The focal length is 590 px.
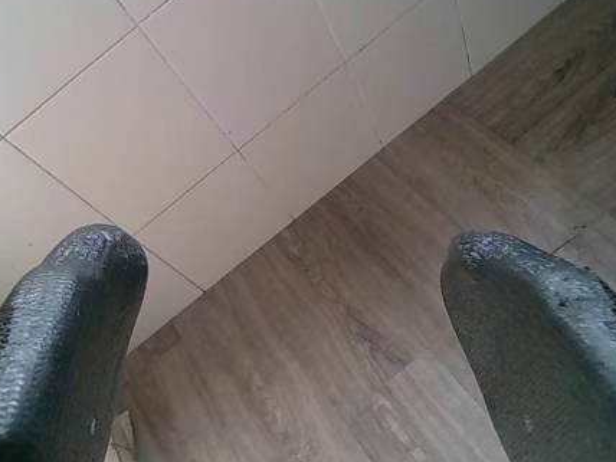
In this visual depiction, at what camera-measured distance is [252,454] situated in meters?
0.813

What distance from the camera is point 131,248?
0.096 metres

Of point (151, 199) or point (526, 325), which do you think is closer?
point (526, 325)

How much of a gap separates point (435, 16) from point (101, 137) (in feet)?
1.655

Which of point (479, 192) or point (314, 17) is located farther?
point (479, 192)

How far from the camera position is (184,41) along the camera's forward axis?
0.663 metres

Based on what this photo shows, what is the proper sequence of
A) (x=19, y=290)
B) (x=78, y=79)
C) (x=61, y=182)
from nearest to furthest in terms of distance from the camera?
(x=19, y=290), (x=78, y=79), (x=61, y=182)

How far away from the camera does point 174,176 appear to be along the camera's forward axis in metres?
0.787

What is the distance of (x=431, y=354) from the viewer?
0.788 m

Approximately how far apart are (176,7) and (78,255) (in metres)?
0.616

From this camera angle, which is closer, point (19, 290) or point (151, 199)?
point (19, 290)

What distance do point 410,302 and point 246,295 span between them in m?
0.260

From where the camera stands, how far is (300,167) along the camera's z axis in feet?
2.941

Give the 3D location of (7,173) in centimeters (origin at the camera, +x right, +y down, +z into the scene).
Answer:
(-34.9, -6.6, 64.8)

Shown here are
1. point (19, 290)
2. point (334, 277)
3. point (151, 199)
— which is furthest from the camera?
point (334, 277)

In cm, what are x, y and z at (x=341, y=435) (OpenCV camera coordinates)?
(4.2, 26.3, 78.1)

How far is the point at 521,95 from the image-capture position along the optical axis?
0.924 meters

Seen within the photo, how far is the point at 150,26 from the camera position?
0.628 meters

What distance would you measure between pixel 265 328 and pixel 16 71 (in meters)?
0.508

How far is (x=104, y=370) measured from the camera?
0.079 m

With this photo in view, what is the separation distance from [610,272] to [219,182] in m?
0.518

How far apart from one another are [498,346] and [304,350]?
78.2cm

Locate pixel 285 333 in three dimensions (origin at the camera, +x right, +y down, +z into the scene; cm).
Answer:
(-3.4, 15.1, 87.9)
